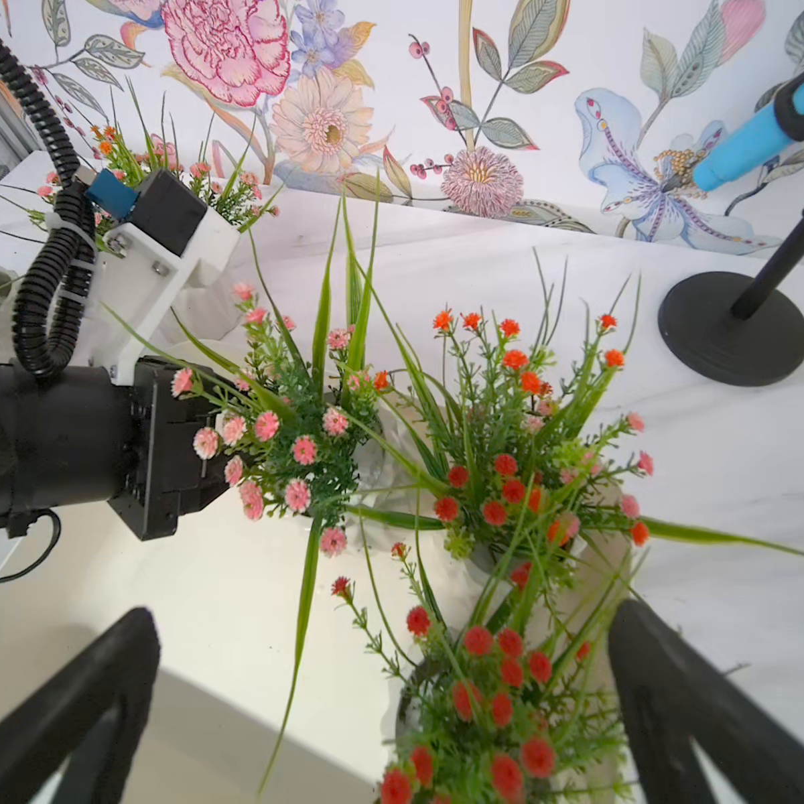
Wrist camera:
What's the offset between my fingertips and the red gypsophila at (499, 688), per axis of my own frame?
1.7in right; 2.9in down; 1.4in forward

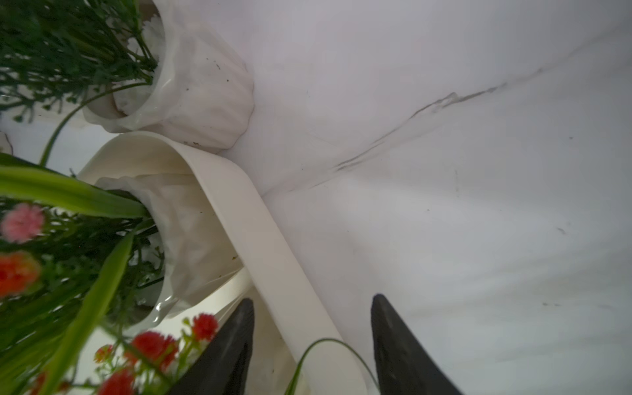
What's the offset between my fingertips and the potted gypsophila at (192, 85), per axis of my own frame?
2.8in left; 3.2in up; 3.2in forward

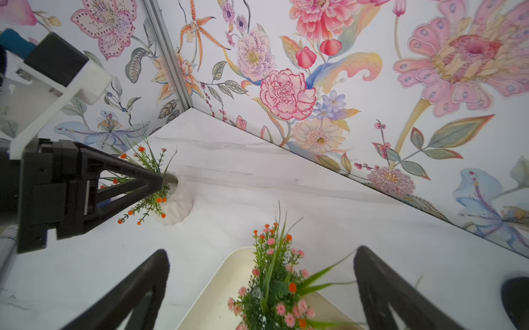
What's the offset between my fingertips and the tray at (225, 276), per axis of my own frame?
2.3in left; 8.9in down; 5.4in forward

